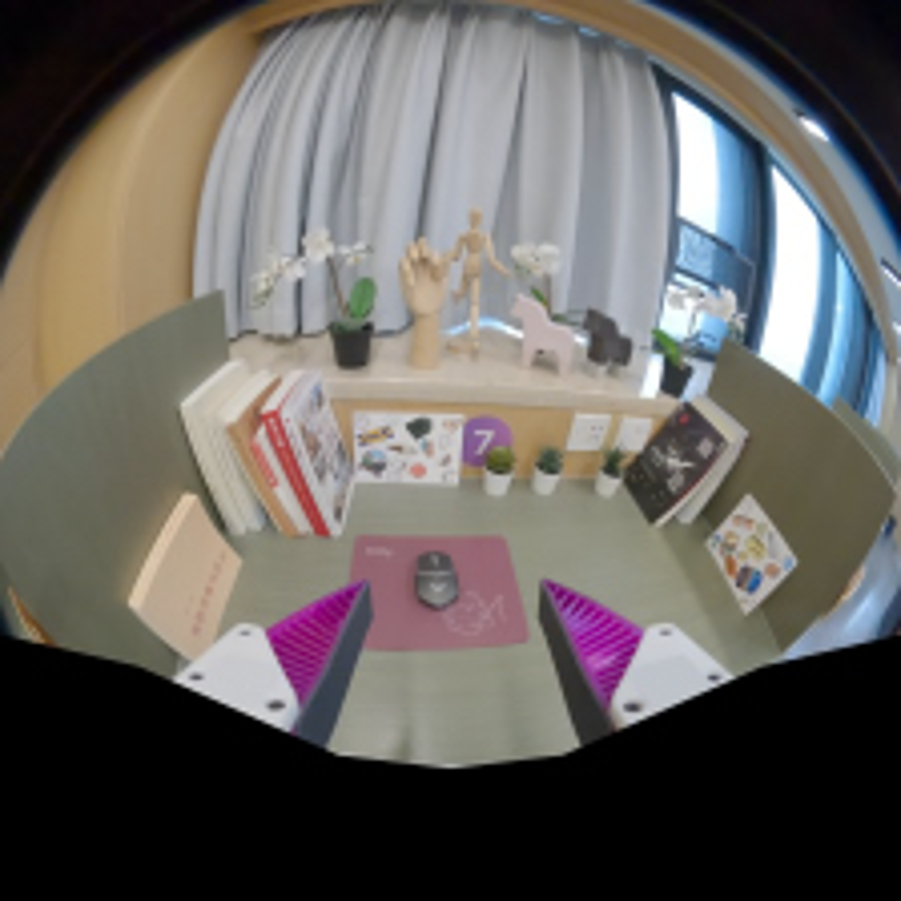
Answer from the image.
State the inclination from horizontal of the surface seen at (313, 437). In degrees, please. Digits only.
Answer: 79
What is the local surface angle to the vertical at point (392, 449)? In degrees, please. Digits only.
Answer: 10
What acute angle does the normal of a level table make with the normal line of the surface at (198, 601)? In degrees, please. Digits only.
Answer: 77
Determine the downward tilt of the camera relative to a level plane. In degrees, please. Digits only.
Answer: 34
